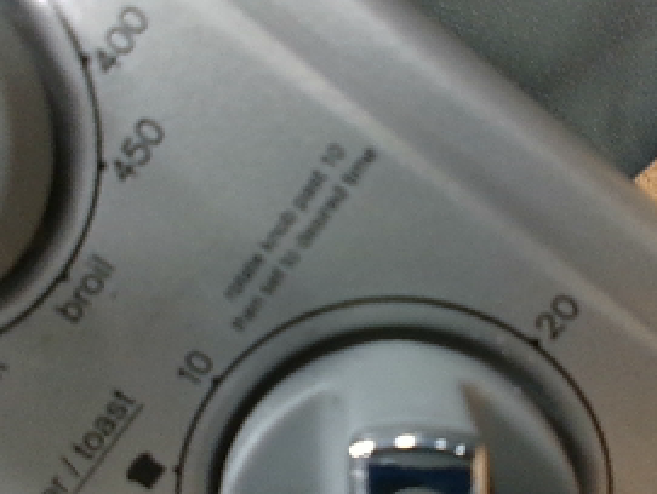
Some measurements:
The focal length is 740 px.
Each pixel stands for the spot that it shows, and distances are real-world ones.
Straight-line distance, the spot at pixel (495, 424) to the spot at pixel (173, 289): 3 centimeters.
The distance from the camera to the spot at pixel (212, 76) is 7 centimeters.
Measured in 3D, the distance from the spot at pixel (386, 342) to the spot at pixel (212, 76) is 3 centimeters.
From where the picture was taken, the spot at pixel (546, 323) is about 7 centimeters away.
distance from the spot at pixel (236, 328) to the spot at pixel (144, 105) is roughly 2 centimeters
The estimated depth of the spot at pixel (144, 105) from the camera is 7 centimeters.
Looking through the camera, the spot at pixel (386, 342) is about 7 centimeters away.
